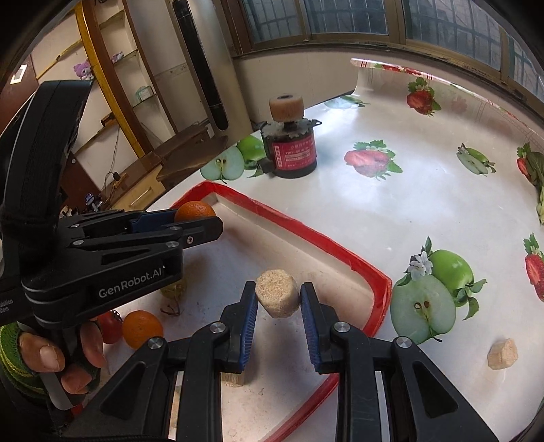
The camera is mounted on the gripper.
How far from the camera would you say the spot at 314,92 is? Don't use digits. one hundred twenty-four centimetres
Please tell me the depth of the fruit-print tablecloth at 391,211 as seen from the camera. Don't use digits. eighteen centimetres
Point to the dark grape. not in this picture
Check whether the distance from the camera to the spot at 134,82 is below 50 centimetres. no
